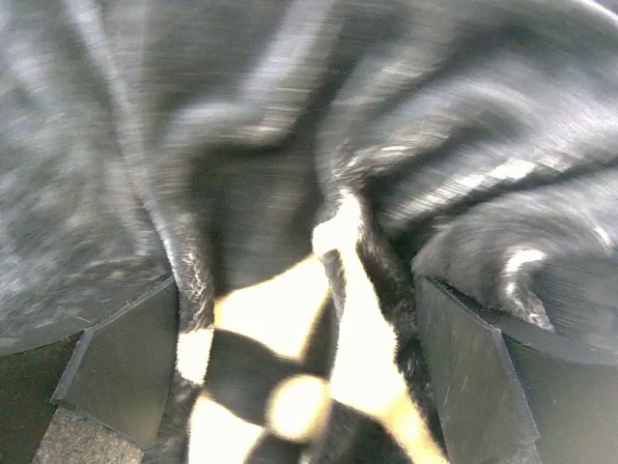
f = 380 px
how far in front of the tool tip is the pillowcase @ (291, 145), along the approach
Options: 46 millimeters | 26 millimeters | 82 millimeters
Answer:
26 millimeters
